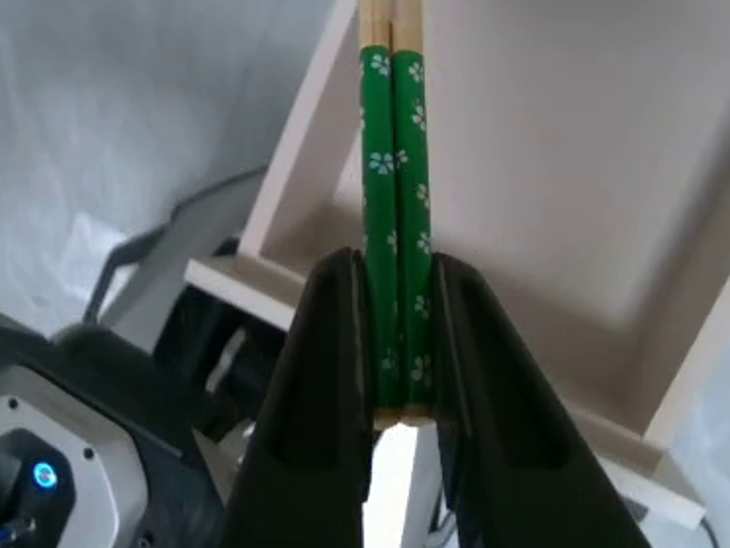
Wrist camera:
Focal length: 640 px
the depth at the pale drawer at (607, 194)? approx. 57.2 cm
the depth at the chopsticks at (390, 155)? approx. 13.5 cm
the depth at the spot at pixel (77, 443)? approx. 30.7 cm
